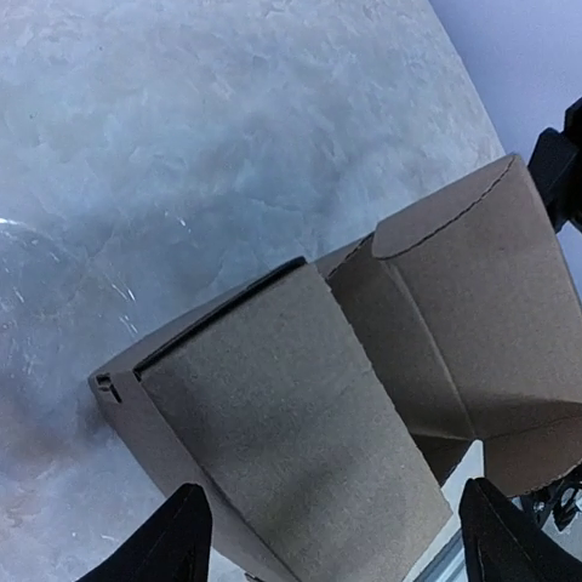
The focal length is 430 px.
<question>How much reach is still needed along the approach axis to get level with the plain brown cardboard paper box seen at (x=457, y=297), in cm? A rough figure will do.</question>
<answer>Looks like 7 centimeters.</answer>
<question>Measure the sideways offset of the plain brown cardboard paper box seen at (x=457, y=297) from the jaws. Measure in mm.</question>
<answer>I'd say 46 millimeters to the right.</answer>
